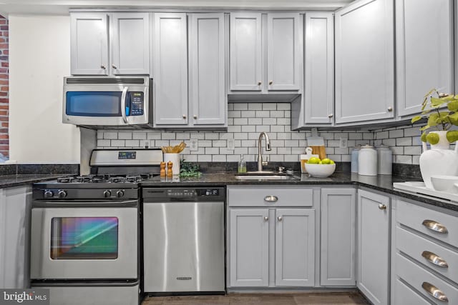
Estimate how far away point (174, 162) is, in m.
2.459
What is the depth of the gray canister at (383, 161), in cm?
240.6
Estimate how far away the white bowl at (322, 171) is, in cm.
224.4
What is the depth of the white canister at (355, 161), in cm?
259.6
